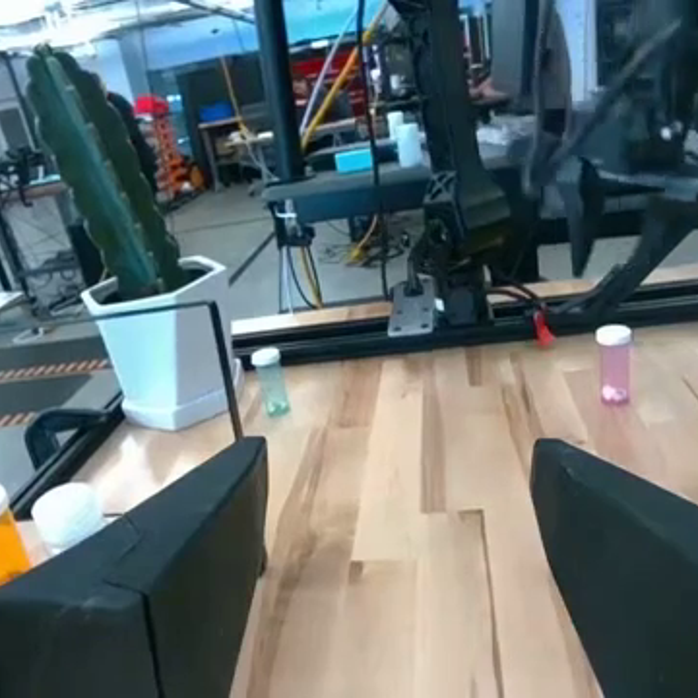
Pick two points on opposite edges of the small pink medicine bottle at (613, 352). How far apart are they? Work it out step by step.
True span ~ 6.7 cm
Edges: (613, 324), (613, 404)
Span in pixels = 404 - 324 = 80 px
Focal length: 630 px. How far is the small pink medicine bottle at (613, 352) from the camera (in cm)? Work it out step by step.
Distance from the camera = focal length * true span / span in pixels = 630 * 6.7 / 80 = 52.8 cm
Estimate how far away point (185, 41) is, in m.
4.18
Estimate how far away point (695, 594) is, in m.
0.06
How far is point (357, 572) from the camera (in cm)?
39.6
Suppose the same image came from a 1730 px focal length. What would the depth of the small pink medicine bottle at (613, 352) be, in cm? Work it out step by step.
Distance from the camera = focal length * true span / span in pixels = 1730 * 6.7 / 80 = 144.9 cm
